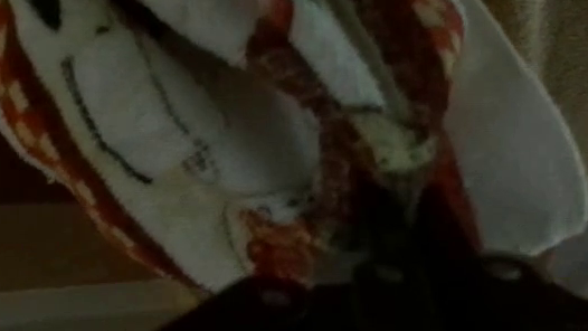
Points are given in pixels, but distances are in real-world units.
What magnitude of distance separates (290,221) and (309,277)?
0.011 m

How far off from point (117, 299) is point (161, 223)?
1.801 metres

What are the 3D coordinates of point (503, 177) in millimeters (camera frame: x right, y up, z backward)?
(40, -2, -161)

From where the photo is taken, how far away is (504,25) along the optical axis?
557 mm

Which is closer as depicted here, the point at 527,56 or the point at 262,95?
the point at 262,95

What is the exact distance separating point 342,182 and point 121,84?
0.044m

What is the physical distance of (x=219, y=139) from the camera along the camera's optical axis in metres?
0.143

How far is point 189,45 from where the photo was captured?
14.2 cm

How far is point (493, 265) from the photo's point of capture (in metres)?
0.132

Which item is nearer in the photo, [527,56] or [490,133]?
[490,133]

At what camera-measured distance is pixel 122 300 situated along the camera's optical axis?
1.884 m

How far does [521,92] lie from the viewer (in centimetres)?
16.0

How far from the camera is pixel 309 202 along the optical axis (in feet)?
0.493

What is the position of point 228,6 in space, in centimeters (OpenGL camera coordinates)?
(-1.1, 2.7, -13.7)

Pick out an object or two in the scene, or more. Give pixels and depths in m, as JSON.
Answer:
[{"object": "cloth", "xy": [162, 104], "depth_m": 0.140}]

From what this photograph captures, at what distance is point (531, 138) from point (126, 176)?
77 millimetres

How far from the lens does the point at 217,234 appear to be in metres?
0.151
